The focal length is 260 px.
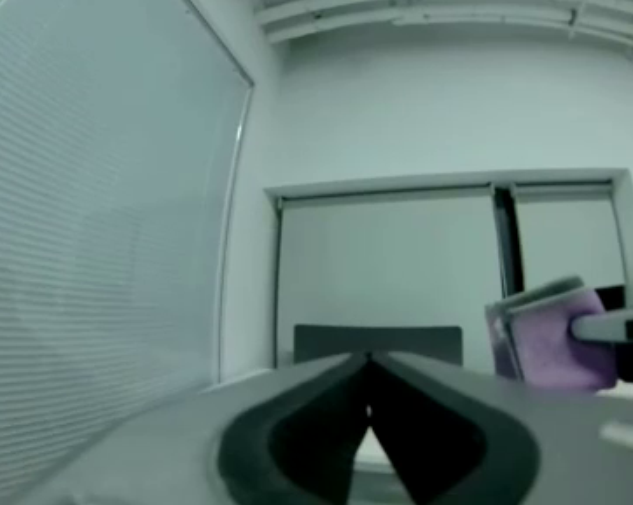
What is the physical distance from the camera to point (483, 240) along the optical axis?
54.75 inches

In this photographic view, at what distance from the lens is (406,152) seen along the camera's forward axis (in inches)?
58.47

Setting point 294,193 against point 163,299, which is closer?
point 163,299

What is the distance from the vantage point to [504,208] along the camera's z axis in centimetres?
139.6

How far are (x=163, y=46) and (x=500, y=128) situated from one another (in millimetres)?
1934

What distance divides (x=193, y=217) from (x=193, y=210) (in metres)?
0.034

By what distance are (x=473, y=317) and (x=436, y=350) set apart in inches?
13.96

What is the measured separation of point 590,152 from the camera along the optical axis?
1.063 metres

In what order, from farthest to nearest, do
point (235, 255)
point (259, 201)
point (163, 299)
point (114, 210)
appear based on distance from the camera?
1. point (259, 201)
2. point (235, 255)
3. point (163, 299)
4. point (114, 210)

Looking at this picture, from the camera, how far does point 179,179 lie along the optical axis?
1.143 meters

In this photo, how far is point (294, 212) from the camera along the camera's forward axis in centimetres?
181.0

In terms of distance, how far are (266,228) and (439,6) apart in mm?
2003

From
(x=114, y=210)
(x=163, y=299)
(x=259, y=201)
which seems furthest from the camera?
(x=259, y=201)

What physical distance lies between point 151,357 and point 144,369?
57 mm

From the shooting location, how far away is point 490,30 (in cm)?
141.9

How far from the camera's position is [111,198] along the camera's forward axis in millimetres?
851

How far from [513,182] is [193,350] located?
6.700 feet

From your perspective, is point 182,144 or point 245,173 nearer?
point 182,144

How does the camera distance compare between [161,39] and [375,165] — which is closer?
[161,39]

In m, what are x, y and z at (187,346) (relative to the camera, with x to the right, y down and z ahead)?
(-0.607, 0.448, 1.187)

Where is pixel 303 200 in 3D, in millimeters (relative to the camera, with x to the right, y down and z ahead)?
(-94, -363, 1809)

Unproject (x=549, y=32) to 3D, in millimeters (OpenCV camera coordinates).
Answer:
(1924, -1849, 1229)

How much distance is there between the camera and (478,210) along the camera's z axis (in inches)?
56.15
